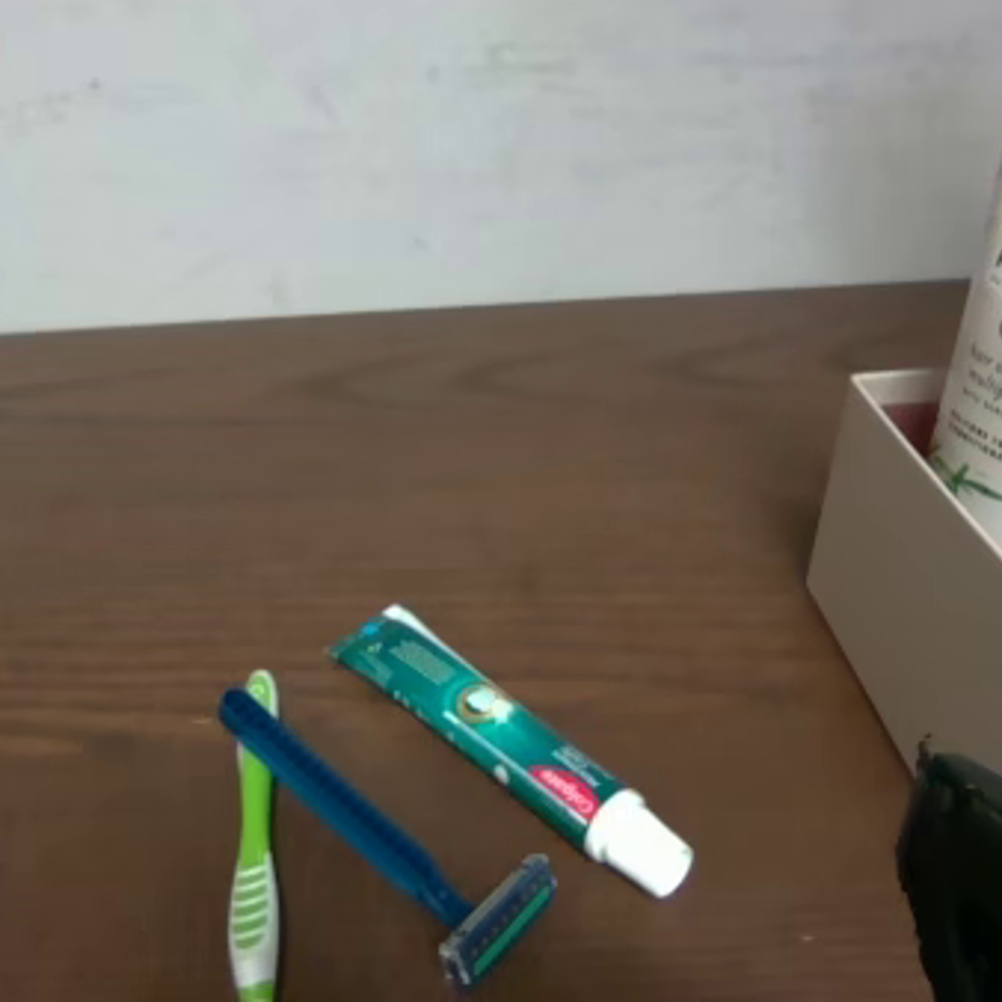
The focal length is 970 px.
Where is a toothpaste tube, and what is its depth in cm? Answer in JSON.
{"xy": [398, 656], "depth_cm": 32.7}
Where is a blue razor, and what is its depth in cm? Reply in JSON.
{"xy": [484, 926], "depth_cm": 24.5}
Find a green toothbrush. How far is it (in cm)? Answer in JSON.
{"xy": [253, 887], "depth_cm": 25.3}
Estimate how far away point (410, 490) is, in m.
0.440
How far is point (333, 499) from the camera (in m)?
0.435
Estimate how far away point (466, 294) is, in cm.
61.1
